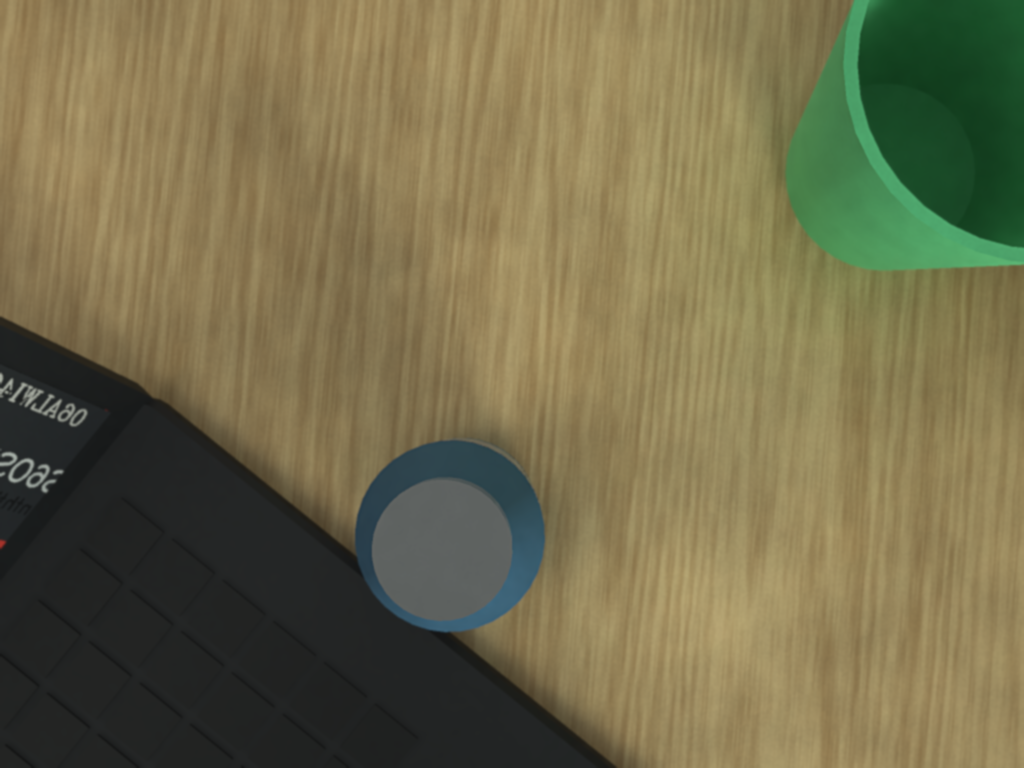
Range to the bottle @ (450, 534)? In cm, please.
25.3 cm
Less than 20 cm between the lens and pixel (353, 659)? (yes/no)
no
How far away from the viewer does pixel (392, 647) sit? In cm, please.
34.4 cm
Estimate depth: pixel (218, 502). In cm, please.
34.5 cm
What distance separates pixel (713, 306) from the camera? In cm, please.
35.9 cm
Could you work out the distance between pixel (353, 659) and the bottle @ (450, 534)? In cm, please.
10.8 cm
